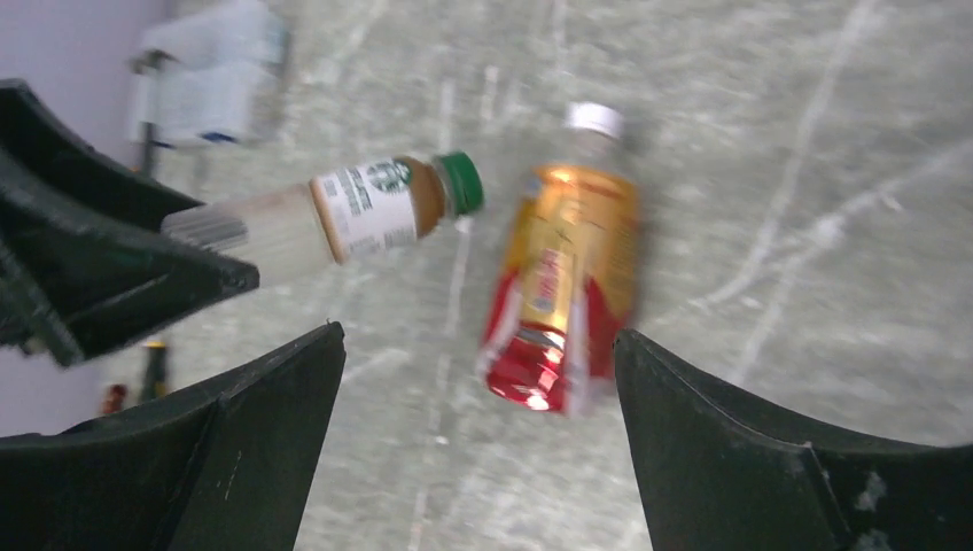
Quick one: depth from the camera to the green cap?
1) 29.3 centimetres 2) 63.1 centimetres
1)
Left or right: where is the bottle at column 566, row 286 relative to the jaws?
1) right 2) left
1)
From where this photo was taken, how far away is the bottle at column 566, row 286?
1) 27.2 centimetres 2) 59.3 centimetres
1)
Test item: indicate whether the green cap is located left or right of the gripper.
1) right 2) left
2)
